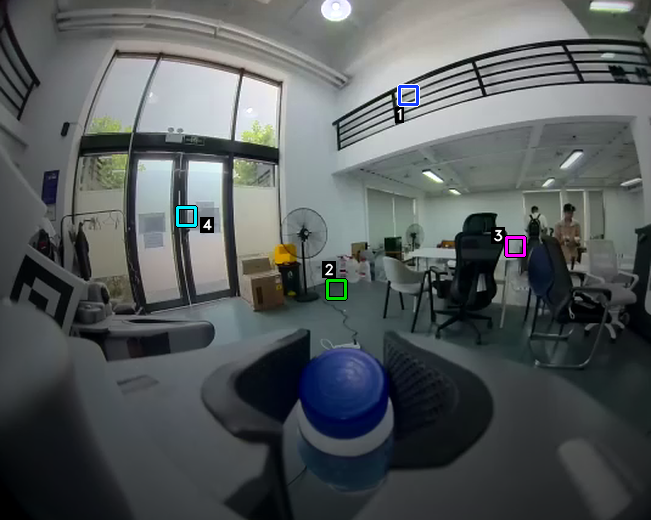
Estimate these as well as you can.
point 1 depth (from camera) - 230 cm
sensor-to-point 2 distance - 341 cm
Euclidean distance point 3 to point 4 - 873 cm
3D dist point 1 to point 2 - 385 cm
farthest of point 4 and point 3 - Point 3
